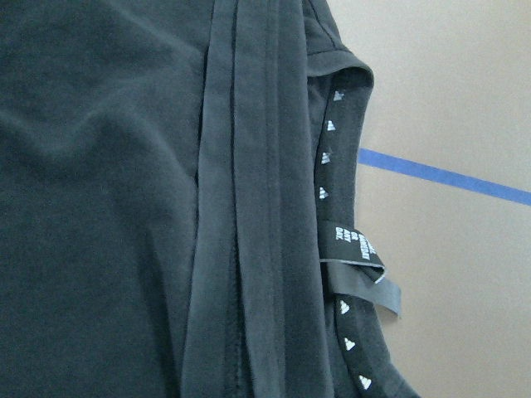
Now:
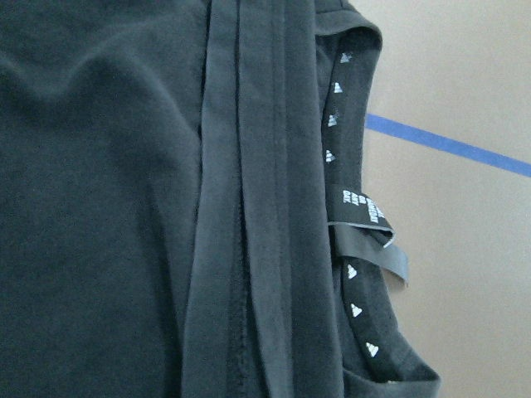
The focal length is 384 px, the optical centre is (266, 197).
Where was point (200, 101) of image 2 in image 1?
[197, 149]
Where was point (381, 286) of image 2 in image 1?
[373, 320]
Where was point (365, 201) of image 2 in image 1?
[357, 237]
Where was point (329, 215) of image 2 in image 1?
[322, 253]
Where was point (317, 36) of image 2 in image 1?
[310, 77]
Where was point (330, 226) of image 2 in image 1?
[323, 264]
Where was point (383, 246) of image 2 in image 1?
[375, 282]
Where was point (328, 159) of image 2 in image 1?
[321, 196]
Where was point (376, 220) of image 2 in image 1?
[367, 257]
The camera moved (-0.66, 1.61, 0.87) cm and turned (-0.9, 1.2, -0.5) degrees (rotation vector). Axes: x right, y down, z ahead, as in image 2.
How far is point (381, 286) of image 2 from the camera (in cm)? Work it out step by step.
In image 1: (373, 320)
Lens distortion: small
With the camera's turn undone = (373, 320) rotated by (0.9, -1.2, 0.5) degrees = (363, 314)
Shift in y = 314 - 286 = 28 px
Pixels from centre = 314 - 197 = 117 px
Depth = (focal length * move down - pixels from centre * move ahead) / shift = (384 * 1.61 - 117 * 0.87) / 28 = (618.24 - 101.79) / 28 = 516.45 / 28 = 18.4 cm
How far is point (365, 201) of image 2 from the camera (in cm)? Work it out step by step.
In image 1: (357, 237)
Lens distortion: small
With the camera's turn undone = (357, 237) rotated by (0.9, -1.2, 0.5) degrees = (348, 231)
Shift in y = 231 - 201 = 30 px
Pixels from centre = 231 - 197 = 34 px
Depth = (focal length * move down - pixels from centre * move ahead) / shift = (384 * 1.61 - 34 * 0.87) / 30 = (618.24 - 29.58) / 30 = 588.66 / 30 = 19.6 cm
